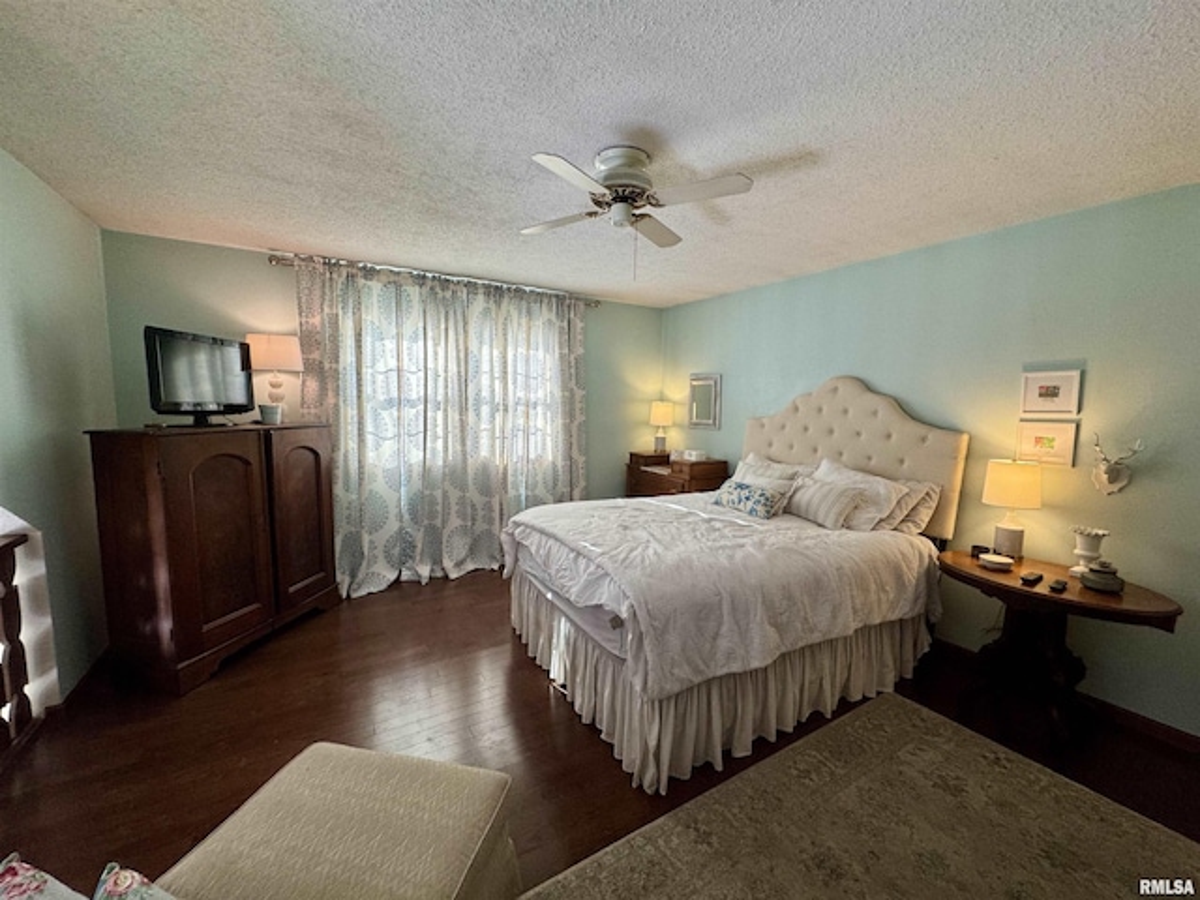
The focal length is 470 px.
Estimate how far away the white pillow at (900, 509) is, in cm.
268.6
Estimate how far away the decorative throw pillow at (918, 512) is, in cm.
271.3
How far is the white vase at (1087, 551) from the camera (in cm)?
214.1
